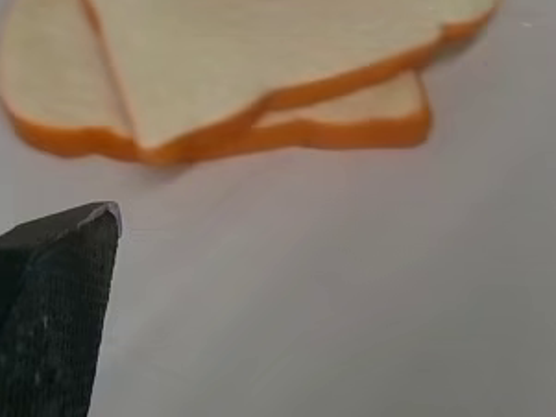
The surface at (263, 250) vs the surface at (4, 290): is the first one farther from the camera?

Yes.

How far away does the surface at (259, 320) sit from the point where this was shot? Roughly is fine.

199 millimeters.

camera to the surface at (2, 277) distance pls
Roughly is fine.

74 millimeters.

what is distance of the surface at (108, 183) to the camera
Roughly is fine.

224 millimeters.

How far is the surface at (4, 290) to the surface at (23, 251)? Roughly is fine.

7 millimeters.

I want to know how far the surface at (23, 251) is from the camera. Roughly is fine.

78 millimeters.

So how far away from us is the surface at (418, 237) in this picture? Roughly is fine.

210 millimeters.

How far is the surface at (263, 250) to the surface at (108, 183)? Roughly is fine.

52 millimeters.

